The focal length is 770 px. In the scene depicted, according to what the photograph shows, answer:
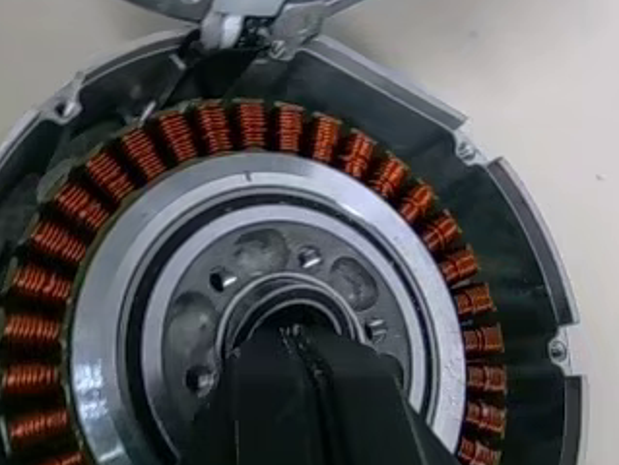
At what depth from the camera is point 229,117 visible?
0.112m

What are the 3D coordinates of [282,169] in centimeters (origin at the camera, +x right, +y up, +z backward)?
(-0.4, 0.9, -11.0)

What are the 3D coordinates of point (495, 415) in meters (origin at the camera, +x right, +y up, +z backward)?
(0.028, -0.028, -0.119)

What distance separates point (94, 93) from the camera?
98mm

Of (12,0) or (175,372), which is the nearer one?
(175,372)

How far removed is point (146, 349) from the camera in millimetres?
94

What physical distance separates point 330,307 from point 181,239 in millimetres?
23

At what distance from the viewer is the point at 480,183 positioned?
0.407 ft

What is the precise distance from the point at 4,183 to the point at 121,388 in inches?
1.17

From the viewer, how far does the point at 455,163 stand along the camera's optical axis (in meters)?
0.124

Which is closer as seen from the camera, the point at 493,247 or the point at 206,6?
the point at 206,6

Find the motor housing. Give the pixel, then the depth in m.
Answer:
(195,326), 0.097 m

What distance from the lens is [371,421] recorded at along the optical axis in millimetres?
68

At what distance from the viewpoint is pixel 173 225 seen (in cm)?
10.0

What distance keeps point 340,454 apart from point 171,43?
6.1 cm

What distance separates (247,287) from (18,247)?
30mm

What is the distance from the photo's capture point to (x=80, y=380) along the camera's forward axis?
90mm
